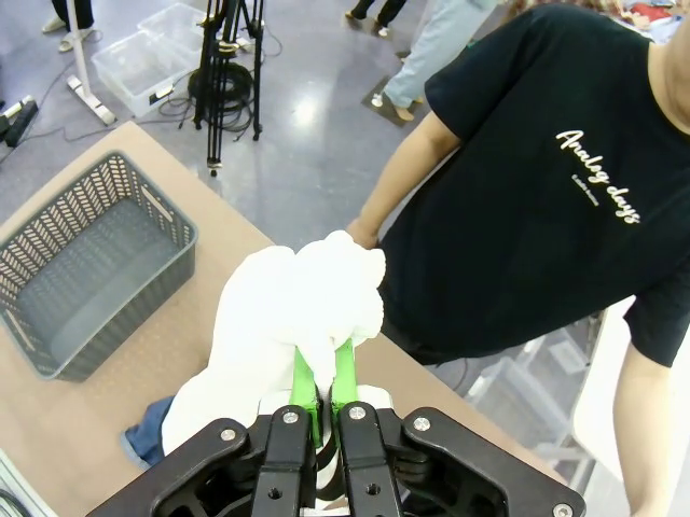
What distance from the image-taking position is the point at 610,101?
0.33 metres

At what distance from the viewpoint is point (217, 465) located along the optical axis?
8.3 centimetres

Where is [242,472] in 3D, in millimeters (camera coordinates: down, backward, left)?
(52, -89, 26)

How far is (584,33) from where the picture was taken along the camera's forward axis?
32.2 cm

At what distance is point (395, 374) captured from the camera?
0.64 metres

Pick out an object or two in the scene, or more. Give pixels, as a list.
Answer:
- white garment (303,303)

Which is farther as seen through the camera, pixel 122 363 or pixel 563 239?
pixel 122 363

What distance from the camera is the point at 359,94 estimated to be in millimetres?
2150

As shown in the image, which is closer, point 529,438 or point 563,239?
point 563,239

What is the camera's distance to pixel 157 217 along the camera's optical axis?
23.08 inches

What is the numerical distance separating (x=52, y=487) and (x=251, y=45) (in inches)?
92.27

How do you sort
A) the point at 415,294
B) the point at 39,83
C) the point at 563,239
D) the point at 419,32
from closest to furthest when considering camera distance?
the point at 563,239 → the point at 415,294 → the point at 39,83 → the point at 419,32

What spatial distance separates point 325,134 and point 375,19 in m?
1.39

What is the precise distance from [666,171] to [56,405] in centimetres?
86.4

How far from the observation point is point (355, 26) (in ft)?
8.04

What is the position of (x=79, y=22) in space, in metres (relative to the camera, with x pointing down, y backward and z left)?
(-1.541, -1.686, 1.662)

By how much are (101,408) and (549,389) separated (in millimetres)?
1885

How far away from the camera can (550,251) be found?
1.509ft
